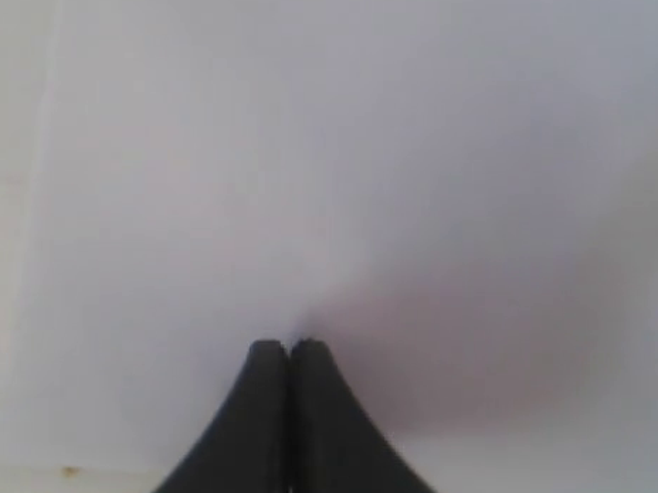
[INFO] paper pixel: (324,112)
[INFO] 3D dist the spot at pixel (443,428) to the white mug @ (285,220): White mug not visible
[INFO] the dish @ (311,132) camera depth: Can't see any dish
